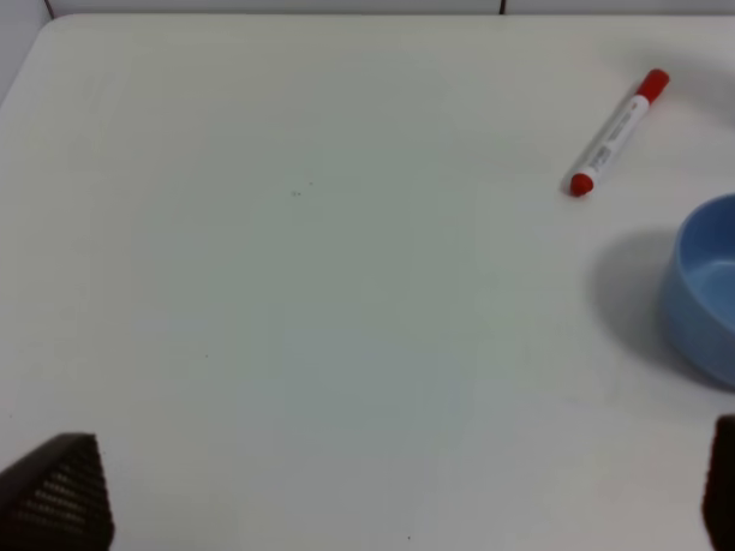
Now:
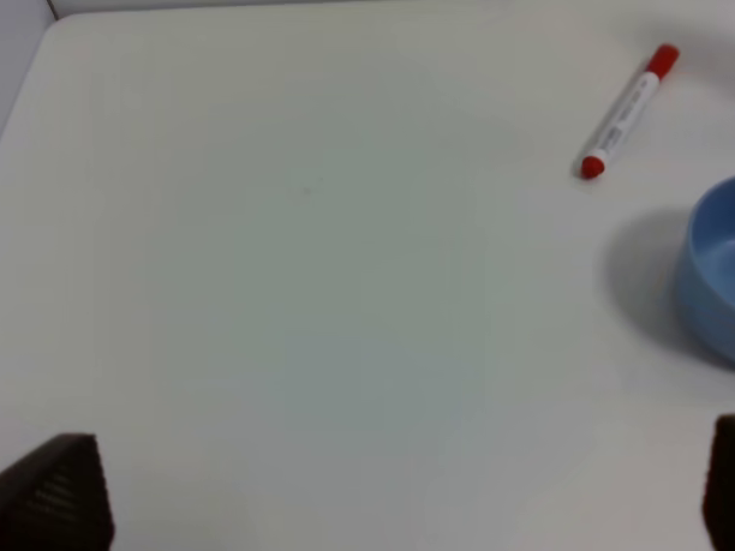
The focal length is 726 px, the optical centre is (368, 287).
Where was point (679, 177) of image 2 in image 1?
[666, 198]
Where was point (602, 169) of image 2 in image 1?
[591, 187]
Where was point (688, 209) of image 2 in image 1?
[676, 227]
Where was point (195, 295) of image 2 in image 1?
[178, 293]
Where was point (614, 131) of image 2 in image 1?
[603, 150]
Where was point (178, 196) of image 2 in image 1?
[166, 194]
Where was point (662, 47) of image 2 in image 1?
[653, 72]
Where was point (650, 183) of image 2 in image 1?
[638, 202]
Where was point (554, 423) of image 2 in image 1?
[536, 434]
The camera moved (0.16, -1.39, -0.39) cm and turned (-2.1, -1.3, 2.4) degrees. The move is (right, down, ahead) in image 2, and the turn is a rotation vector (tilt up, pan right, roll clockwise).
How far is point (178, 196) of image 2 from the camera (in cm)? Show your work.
In image 1: (166, 194)
Lens distortion: small
With the camera's turn undone = (166, 194) rotated by (2.1, 1.3, -2.4) degrees = (178, 176)
Disparity in y = 176 - 196 = -20 px
Pixels from centre = 176 - 287 = -111 px
Depth = (focal length × move down - pixels from centre × move ahead) / disparity = (726 × (-1.39) - (-111) × (-0.39)) / (-20) = (-1009.14 - 43.29) / (-20) = -1052.43 / (-20) = 52.6 cm
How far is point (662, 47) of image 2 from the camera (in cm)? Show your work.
In image 1: (653, 72)
Lens distortion: small
With the camera's turn undone = (653, 72) rotated by (2.1, 1.3, -2.4) degrees = (666, 28)
Disparity in y = 28 - 47 = -19 px
Pixels from centre = 28 - 287 = -259 px
Depth = (focal length × move down - pixels from centre × move ahead) / disparity = (726 × (-1.39) - (-259) × (-0.39)) / (-19) = (-1009.14 - 101.01) / (-19) = -1110.15 / (-19) = 58.4 cm
